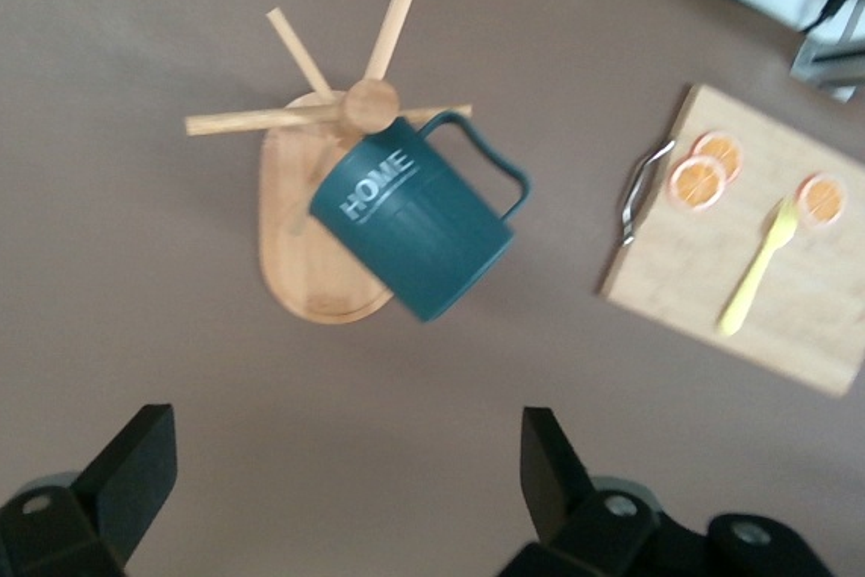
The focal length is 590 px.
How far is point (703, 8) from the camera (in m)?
0.59
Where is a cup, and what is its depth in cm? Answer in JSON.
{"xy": [396, 205], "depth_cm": 30.7}
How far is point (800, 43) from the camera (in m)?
0.61
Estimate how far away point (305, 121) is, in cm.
30.6
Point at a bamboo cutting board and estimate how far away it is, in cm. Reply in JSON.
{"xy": [677, 274], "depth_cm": 60.9}
